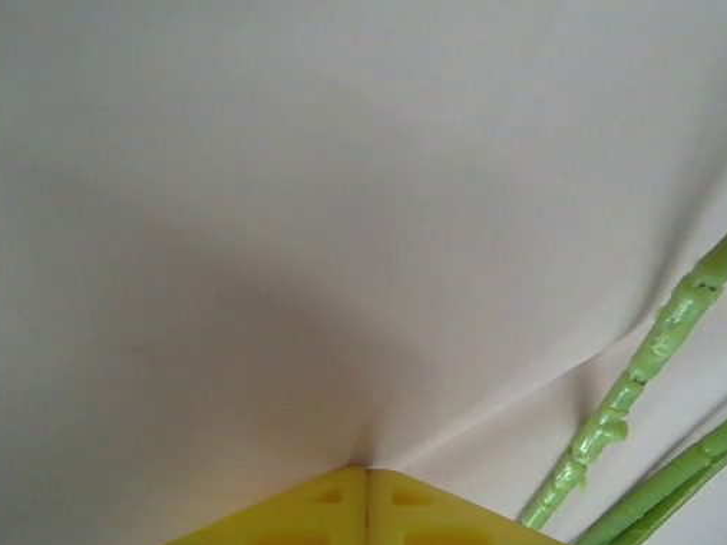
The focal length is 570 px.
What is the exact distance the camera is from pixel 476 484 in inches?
4.80

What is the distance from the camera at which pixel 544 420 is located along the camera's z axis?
119 mm

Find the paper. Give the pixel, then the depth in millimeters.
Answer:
(274, 158), 62 millimeters

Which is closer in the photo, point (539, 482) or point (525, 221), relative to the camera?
point (525, 221)

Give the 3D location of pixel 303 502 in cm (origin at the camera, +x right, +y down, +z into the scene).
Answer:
(-0.8, 3.2, 7.7)

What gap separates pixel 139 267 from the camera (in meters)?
0.062

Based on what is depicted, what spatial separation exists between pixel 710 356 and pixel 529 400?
5.0 cm

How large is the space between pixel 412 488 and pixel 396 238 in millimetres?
37

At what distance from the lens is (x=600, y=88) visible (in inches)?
2.95

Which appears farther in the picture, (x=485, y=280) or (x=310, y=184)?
(x=485, y=280)

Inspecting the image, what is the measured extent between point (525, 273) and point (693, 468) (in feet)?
0.365

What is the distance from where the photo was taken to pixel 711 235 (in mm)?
107

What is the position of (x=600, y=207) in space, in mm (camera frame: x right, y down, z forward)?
(37, -10, 88)

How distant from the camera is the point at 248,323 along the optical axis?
0.073 m

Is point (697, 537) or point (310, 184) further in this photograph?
point (697, 537)

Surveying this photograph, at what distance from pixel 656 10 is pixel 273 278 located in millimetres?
59

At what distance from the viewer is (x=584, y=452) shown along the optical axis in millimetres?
125

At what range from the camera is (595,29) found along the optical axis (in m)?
0.069
